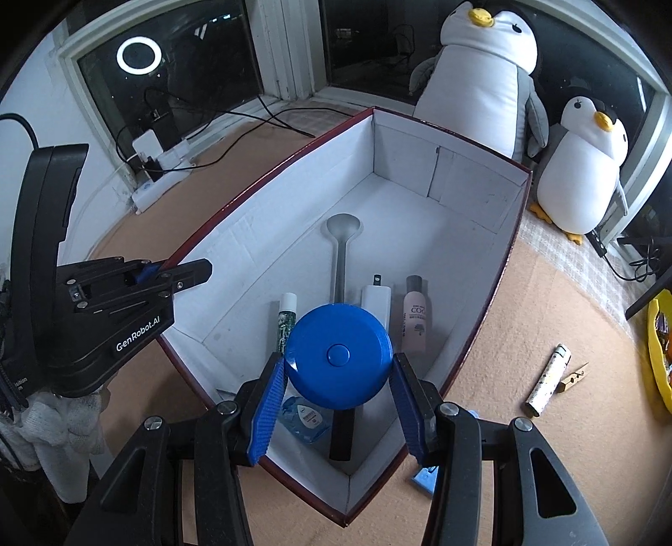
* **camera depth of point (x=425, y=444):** 6.5 cm.
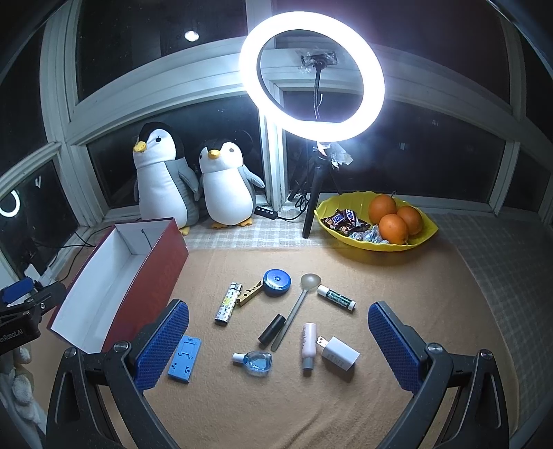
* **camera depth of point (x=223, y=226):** 53.2 cm.
